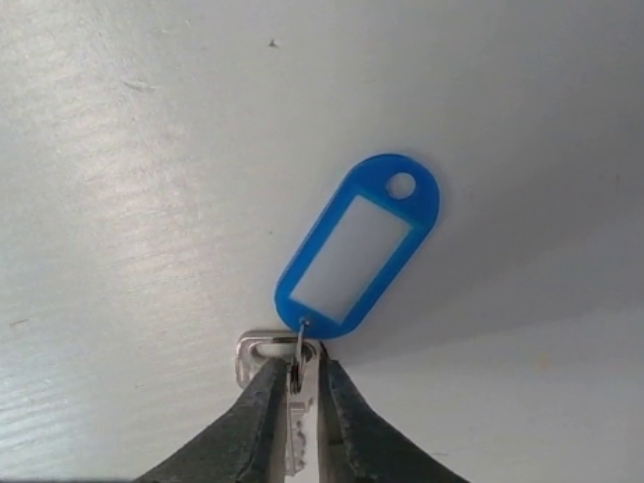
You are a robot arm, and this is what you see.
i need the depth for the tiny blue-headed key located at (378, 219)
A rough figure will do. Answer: Somewhere near 13 centimetres.
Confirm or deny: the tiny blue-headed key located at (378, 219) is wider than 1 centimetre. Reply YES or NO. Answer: YES
